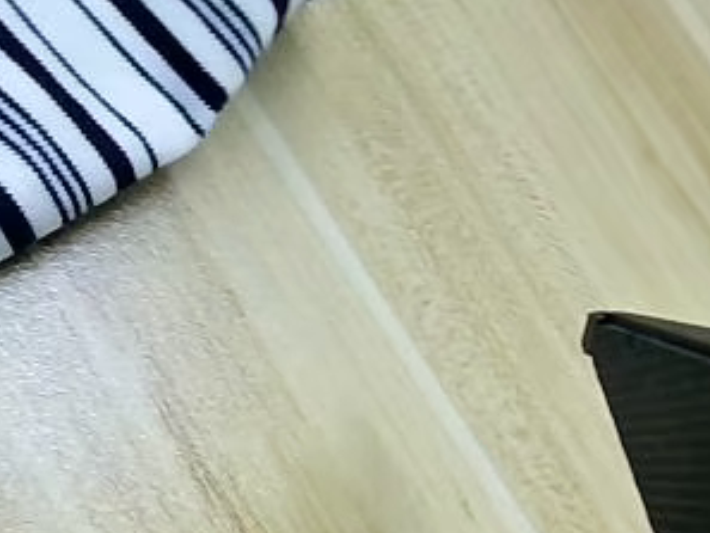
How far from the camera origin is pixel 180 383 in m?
0.111

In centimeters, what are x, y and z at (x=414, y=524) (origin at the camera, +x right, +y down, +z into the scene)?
(1.0, 4.4, 12.5)

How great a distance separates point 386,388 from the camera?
131mm

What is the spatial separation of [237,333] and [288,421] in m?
0.017

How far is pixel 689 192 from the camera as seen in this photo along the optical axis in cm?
19.6

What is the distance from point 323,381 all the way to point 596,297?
7.2cm

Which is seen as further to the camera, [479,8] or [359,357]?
[479,8]

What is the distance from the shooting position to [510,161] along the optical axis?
6.59 inches

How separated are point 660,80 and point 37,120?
6.51 inches

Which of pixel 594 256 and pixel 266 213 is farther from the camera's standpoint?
pixel 594 256

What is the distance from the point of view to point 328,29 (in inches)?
5.94

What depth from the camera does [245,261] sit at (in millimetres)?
123

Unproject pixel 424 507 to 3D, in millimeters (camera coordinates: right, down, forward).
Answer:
(12, 42, 127)

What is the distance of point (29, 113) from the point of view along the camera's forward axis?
104 millimetres

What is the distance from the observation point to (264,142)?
5.25 inches

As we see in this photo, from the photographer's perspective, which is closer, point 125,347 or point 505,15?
point 125,347

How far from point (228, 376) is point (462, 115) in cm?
8.2

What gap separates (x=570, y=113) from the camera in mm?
183

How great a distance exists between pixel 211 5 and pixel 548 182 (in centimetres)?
8.7

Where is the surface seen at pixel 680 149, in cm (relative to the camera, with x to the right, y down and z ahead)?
(8.1, -3.0, 20.1)

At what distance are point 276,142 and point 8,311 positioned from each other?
0.192ft
